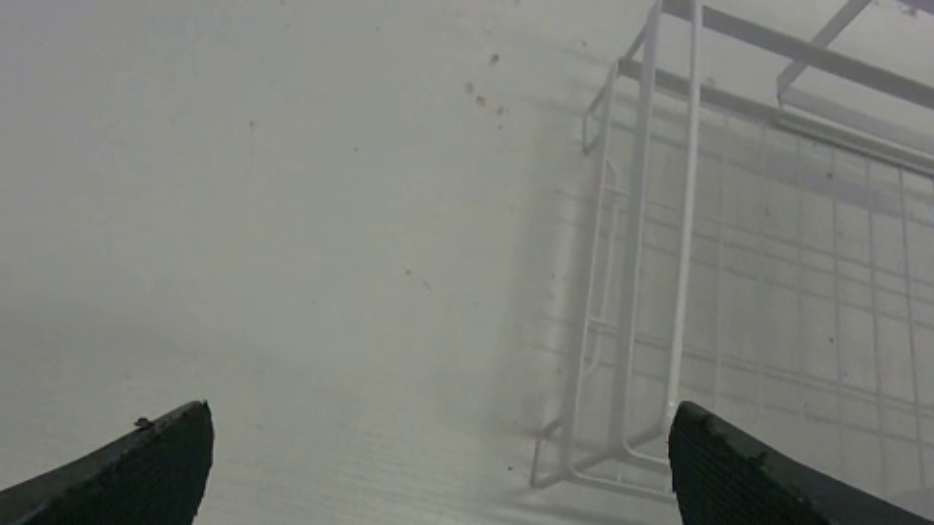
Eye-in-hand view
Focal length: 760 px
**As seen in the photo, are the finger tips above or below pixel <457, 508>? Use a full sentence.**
In the photo, the finger tips are above pixel <457, 508>.

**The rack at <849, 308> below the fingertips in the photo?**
No.

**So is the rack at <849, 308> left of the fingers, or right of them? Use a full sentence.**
The lateral correction needed for the rack at <849, 308> is to the right.

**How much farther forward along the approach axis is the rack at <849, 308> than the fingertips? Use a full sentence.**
Along the gripper's pointing direction, the rack at <849, 308> lies ahead of the fingertips by 26 cm.

